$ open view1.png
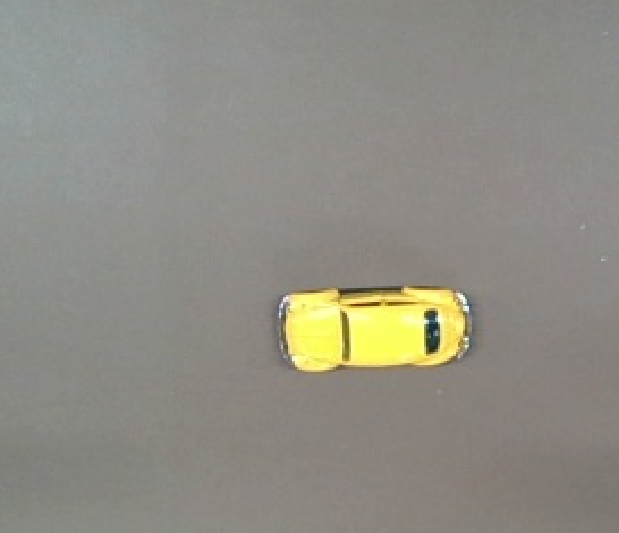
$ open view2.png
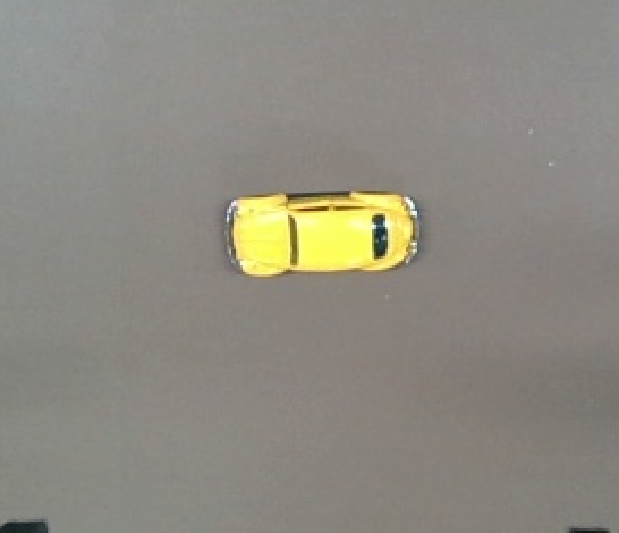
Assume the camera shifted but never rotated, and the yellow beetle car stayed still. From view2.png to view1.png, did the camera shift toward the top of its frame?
yes
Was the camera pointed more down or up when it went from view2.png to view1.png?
up
